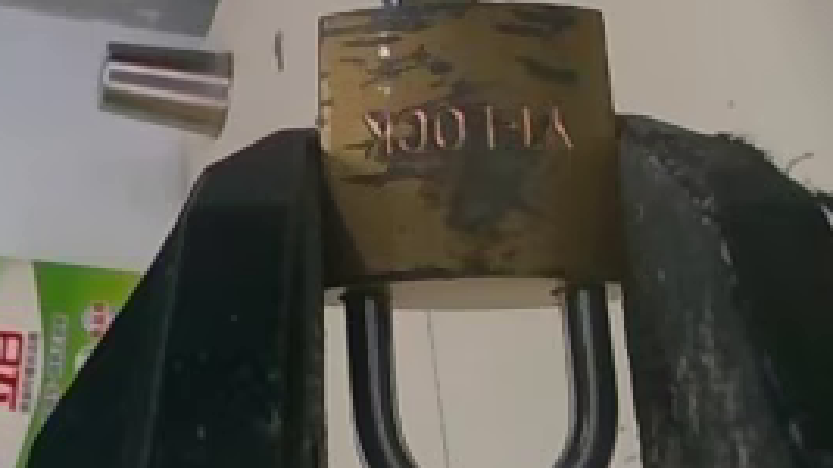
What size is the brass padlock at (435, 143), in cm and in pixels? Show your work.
Real size ≈ 2.2 cm
Endpoints: (323, 145), (616, 142)
Size in the image = √((616 - 323)² + (145 - 142)²) = 293 px
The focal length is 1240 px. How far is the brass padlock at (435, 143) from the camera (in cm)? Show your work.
Distance = focal length × real size / size in the image = 1240 × 2.2 / 293 = 9.3 cm
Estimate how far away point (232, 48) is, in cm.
67.5
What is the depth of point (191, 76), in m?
0.659
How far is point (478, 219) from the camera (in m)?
0.091
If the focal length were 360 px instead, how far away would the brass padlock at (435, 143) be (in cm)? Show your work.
Distance = focal length × real size / size in the image = 360 × 2.2 / 293 = 2.7 cm
